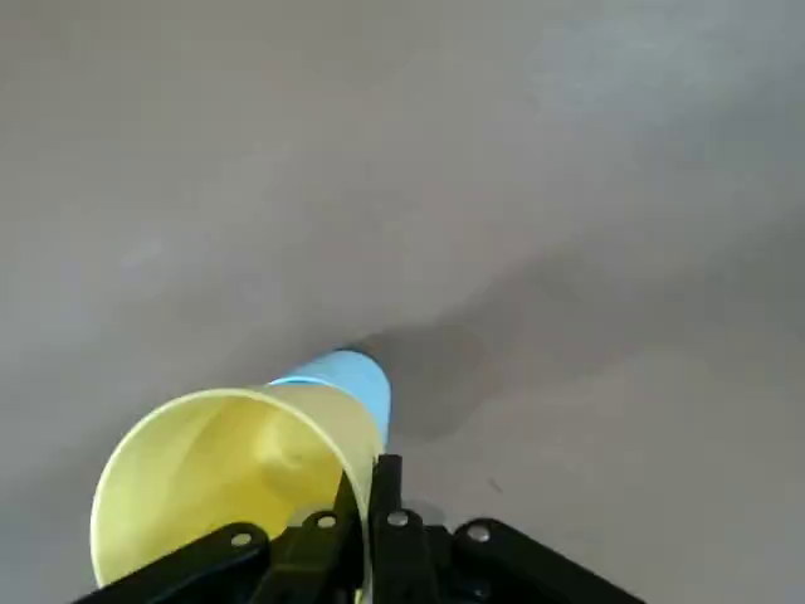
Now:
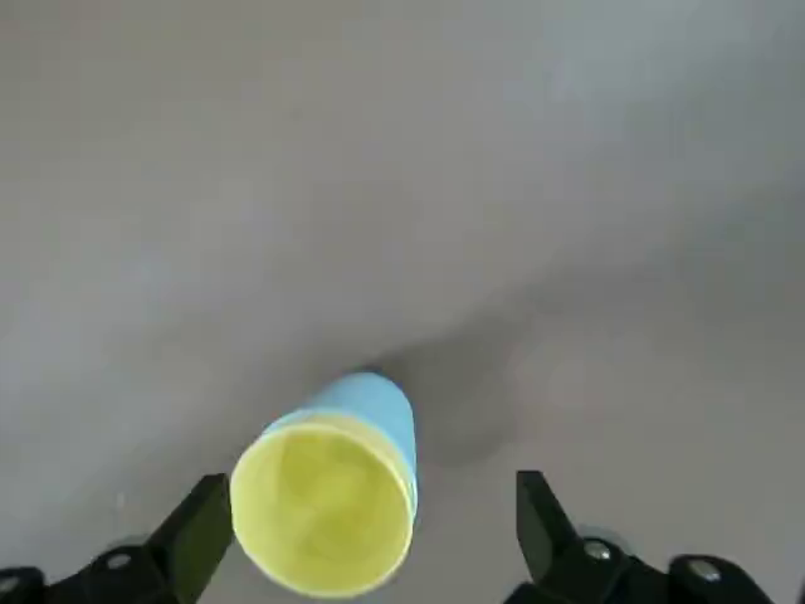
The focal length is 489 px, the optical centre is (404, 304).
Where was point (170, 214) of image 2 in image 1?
[181, 193]
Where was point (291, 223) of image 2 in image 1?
[290, 211]
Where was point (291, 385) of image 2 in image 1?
[279, 358]
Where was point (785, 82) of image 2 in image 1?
[746, 122]
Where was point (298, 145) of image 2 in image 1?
[302, 140]
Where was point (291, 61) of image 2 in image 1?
[301, 62]
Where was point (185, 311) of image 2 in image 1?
[188, 283]
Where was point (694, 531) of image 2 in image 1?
[633, 521]
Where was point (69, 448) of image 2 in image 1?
[74, 399]
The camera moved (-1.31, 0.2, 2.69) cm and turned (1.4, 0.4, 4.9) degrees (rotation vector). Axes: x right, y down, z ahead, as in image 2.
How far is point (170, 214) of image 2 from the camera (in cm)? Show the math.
In image 1: (181, 193)
Lens distortion: small
With the camera's turn undone = (181, 193) rotated by (-1.4, -0.4, -4.9) degrees = (170, 225)
Disparity in y = 225 − 214 = 11 px
Pixels from centre = 225 − 304 = -79 px
Depth = (focal length × move down − pixels from centre × move ahead) / disparity = (489 × 0.2 − (-79) × 2.69) / 11 = (97.8 − (-212.51)) / 11 = 310.31 / 11 = 28.2 cm
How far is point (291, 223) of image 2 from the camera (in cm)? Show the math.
In image 1: (290, 211)
Lens distortion: small
With the camera's turn undone = (290, 211) rotated by (-1.4, -0.4, -4.9) degrees = (280, 233)
Disparity in x = 280 − 291 = -11 px
Pixels from centre = 280 − 404 = -124 px
Depth = (focal length × move right − pixels from centre × move ahead) / disparity = (489 × (-1.31) − (-124) × 2.69) / (-11) = (-640.59 − (-333.56)) / (-11) = -307.03 / (-11) = 27.9 cm
